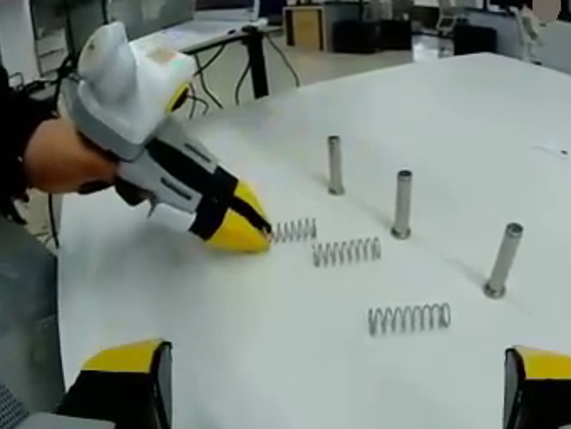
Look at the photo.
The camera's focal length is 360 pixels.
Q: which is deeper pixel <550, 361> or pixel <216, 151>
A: That's pixel <216, 151>.
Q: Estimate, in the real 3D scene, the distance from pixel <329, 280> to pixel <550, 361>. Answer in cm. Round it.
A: Best guess: 19 centimeters.
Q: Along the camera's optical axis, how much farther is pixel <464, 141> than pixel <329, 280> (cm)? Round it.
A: It's 16 centimeters farther away.
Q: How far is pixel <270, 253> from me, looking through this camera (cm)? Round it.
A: That's 29 centimeters.
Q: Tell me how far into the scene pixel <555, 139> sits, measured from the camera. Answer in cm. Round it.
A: The camera is 39 centimeters from pixel <555, 139>.
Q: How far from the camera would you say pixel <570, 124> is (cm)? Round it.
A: Close to 43 centimeters.
